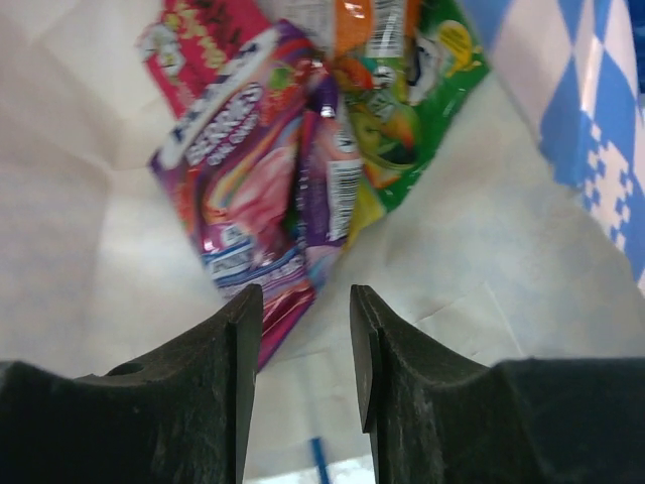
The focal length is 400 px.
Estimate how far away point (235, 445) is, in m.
0.095
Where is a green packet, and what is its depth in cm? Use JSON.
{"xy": [399, 135], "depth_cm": 20.7}
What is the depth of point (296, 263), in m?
0.183
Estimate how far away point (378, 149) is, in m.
0.212
